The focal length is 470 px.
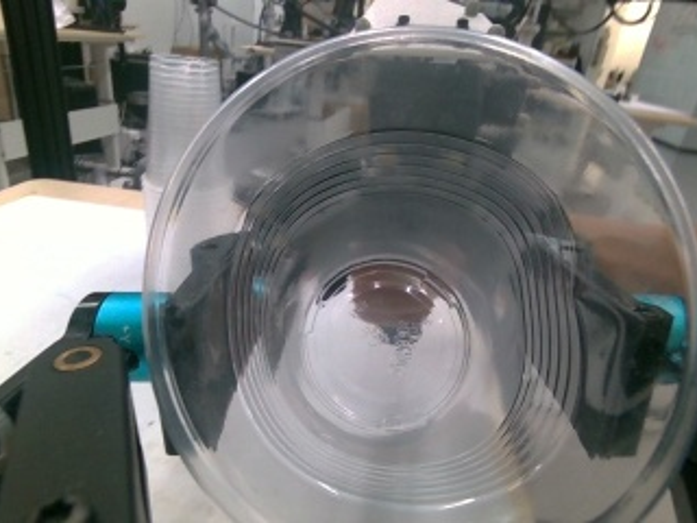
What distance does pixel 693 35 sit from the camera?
151.70 inches

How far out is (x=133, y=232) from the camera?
0.495 metres

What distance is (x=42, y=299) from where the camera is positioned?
0.365 meters

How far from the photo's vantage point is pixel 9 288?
14.65 inches

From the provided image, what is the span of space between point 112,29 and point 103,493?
9.773ft

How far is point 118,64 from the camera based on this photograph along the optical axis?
2.632 m

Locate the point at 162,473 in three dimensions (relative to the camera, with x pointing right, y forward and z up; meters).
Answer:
(-0.094, 0.237, -0.107)

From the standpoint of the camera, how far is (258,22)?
2.673m

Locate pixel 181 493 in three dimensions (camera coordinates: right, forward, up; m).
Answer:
(-0.082, 0.229, -0.114)

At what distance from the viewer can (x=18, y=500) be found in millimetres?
49

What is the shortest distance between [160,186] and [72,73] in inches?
121.06

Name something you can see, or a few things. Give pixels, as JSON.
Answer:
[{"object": "cup", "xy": [419, 288]}]

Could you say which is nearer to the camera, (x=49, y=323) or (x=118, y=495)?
(x=118, y=495)

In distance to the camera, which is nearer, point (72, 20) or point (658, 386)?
point (658, 386)

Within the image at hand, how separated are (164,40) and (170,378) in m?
3.294

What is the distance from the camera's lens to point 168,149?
0.347m

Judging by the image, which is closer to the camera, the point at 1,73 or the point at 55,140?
the point at 55,140

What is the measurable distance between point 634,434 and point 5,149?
219.8 cm
